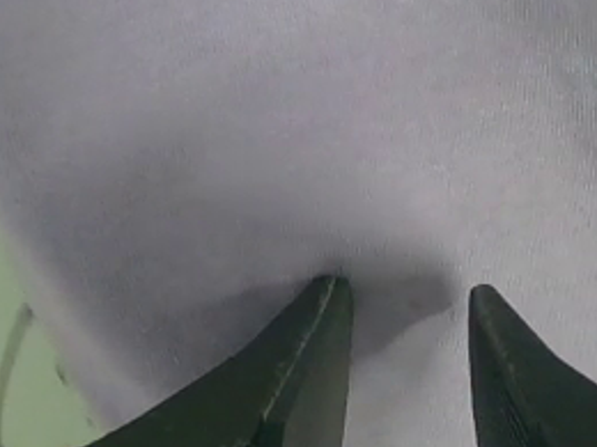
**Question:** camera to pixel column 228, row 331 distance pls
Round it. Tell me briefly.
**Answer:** Pixel column 228, row 331 is at a depth of 15 centimetres.

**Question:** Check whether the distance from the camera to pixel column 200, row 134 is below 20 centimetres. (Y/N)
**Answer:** Y

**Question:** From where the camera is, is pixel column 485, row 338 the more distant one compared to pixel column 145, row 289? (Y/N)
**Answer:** N

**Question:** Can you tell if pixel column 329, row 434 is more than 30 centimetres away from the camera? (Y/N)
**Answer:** N

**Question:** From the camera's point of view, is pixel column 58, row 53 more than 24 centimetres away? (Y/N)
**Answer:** N

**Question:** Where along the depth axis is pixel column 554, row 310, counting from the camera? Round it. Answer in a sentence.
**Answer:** From where the picture was taken, pixel column 554, row 310 is about 16 centimetres away.

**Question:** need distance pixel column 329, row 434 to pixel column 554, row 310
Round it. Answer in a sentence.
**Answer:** In the real scene, pixel column 329, row 434 and pixel column 554, row 310 are separated by 6 centimetres, point to point.

